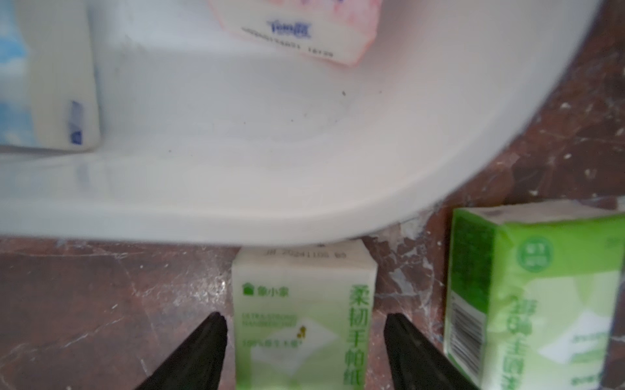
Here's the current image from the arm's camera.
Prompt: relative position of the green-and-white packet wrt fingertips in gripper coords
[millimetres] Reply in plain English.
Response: To get to the green-and-white packet: 3 mm to the left, 21 mm up and 8 mm back.

